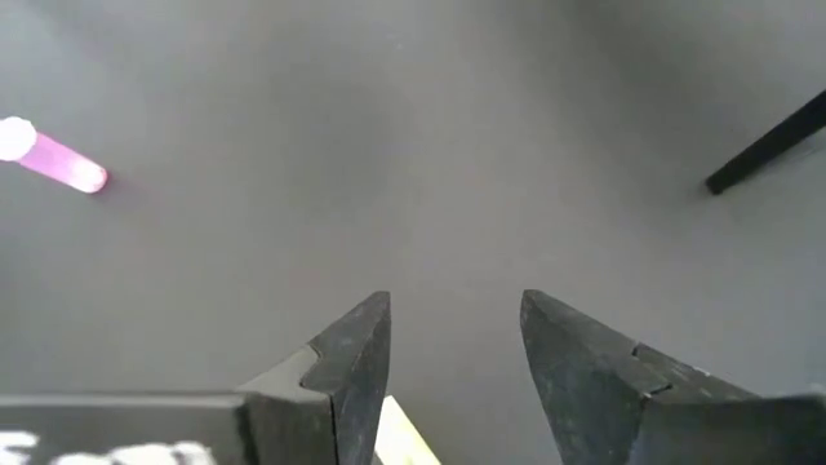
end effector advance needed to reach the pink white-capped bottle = 16.4 centimetres
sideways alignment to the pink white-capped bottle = 25.1 centimetres left
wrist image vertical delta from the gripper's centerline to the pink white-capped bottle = 1.5 centimetres up
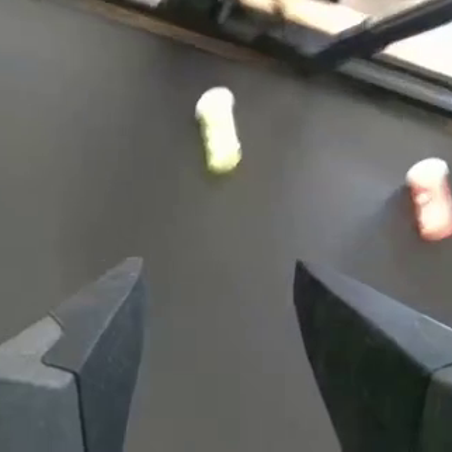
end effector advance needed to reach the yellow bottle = 26.2 centimetres
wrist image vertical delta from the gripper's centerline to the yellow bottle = 0.5 centimetres up
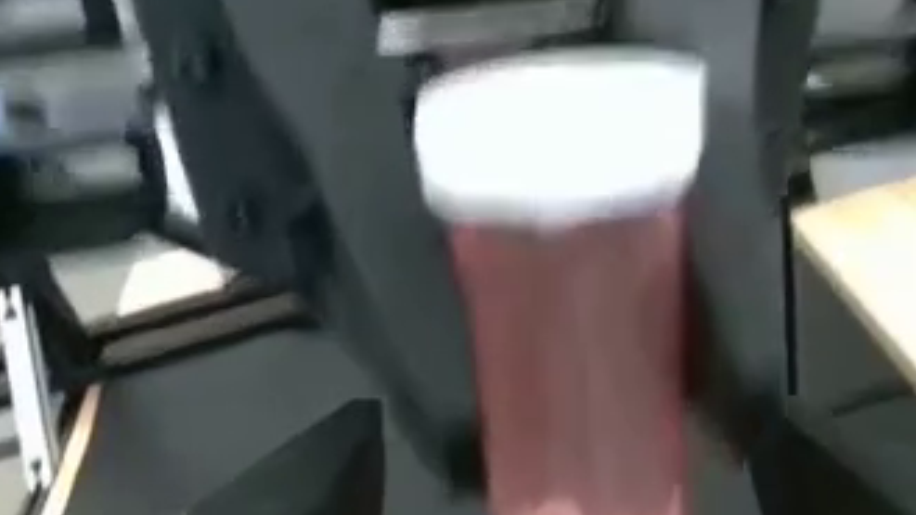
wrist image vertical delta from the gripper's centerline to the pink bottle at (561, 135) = 3.9 centimetres up
